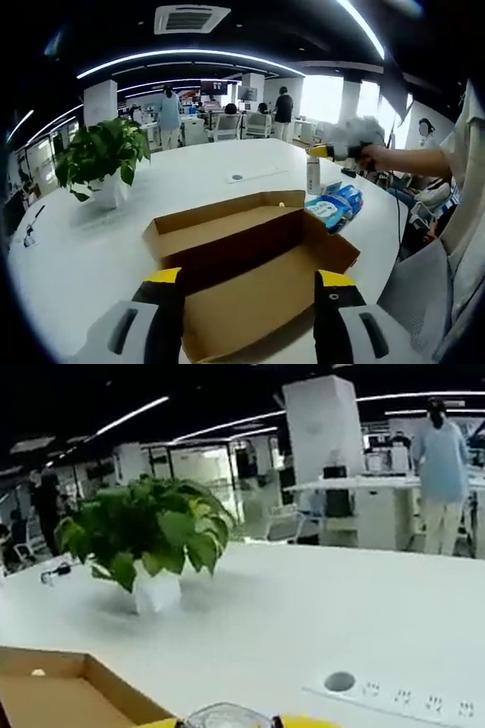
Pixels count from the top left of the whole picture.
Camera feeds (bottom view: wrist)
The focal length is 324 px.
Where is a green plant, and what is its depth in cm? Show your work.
Location: (140, 532)
Edges: (133, 480), (156, 574)
Apparent span = sqrt((156 - 133)^2 + (574 - 480)^2) = 97 px
Physical span: about 18.4 cm
Depth = focal length * physical span / apparent span = 324 * 18.4 / 97 = 61.5 cm
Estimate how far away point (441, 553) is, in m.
2.221
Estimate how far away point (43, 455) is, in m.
5.463
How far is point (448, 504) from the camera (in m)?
2.018
